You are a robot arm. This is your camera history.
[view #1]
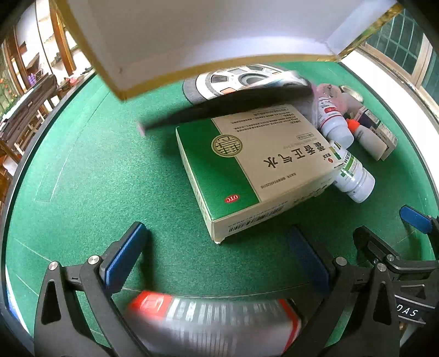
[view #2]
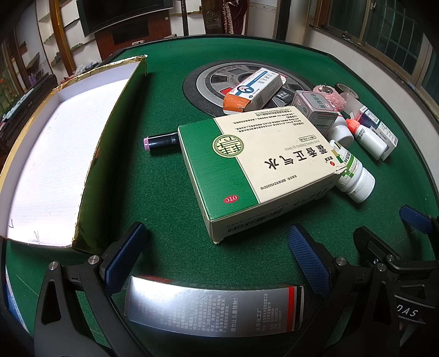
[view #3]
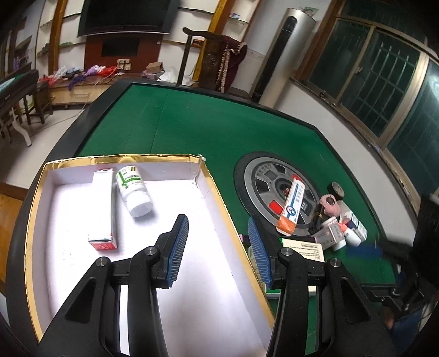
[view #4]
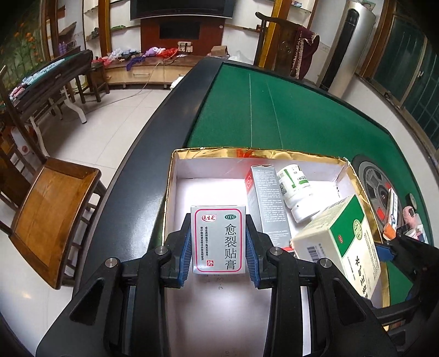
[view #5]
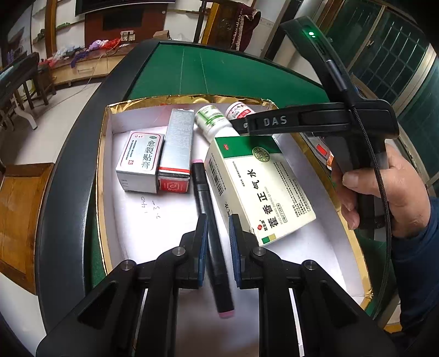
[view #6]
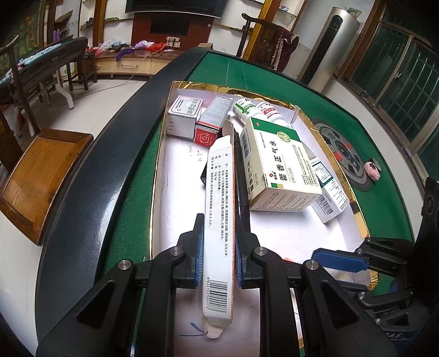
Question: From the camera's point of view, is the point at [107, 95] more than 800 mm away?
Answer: yes

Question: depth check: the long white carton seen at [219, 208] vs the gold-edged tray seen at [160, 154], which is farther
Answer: the gold-edged tray

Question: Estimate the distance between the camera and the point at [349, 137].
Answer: roughly 415 mm

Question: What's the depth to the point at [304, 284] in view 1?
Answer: roughly 93 mm

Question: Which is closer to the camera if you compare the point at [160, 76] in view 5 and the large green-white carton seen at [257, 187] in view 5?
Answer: the large green-white carton seen at [257, 187] in view 5

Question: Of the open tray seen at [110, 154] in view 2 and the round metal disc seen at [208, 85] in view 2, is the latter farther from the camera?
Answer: yes

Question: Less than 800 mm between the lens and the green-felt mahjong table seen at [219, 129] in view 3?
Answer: yes

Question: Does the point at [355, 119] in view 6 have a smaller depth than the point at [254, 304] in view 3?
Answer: no

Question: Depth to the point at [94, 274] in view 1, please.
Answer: roughly 52 mm

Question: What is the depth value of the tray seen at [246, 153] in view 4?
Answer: roughly 163 mm

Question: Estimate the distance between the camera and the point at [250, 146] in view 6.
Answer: roughly 175 mm

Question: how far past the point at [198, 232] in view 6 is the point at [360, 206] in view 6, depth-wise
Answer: roughly 140 mm

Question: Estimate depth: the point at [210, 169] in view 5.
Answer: roughly 163 mm

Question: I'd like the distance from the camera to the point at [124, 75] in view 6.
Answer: roughly 1655 mm

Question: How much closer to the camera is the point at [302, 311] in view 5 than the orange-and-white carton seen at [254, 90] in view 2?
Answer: 127 mm

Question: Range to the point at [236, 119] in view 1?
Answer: roughly 111 mm

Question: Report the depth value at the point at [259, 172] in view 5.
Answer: roughly 142 mm

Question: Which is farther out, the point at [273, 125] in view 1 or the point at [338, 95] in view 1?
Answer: the point at [338, 95] in view 1

